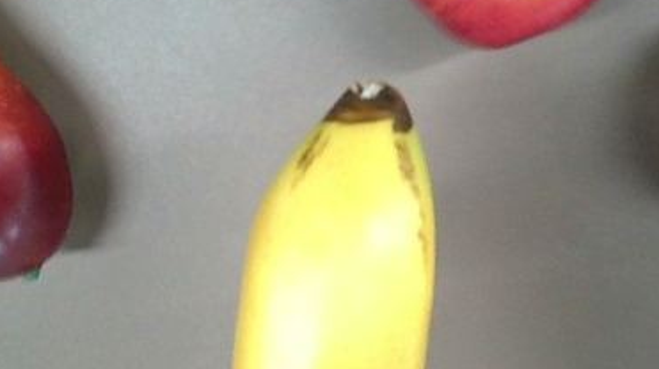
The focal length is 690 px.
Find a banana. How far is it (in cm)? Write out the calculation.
Location: (336, 297)
Edges: (236, 345), (423, 366)
Span in the image = sqrt((423 - 236)^2 + (366 - 345)^2) = 188 px
Real span ≈ 3.5 cm
Distance = focal length * real span / span in the image = 690 * 3.5 / 188 = 12.8 cm
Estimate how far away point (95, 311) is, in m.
0.317
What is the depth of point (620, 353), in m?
0.304
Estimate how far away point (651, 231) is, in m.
0.287
